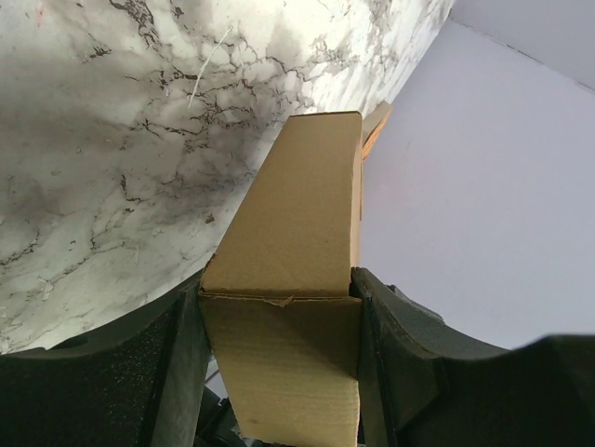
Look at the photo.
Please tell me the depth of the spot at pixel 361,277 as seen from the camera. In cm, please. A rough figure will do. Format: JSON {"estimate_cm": 13}
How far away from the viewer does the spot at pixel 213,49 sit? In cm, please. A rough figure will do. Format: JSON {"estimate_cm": 17}
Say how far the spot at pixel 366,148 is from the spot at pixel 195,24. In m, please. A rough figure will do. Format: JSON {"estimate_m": 0.50}
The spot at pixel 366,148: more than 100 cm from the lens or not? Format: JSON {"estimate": false}
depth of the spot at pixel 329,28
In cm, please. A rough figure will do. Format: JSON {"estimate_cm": 26}
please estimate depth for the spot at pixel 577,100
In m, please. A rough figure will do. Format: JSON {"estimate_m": 0.69}
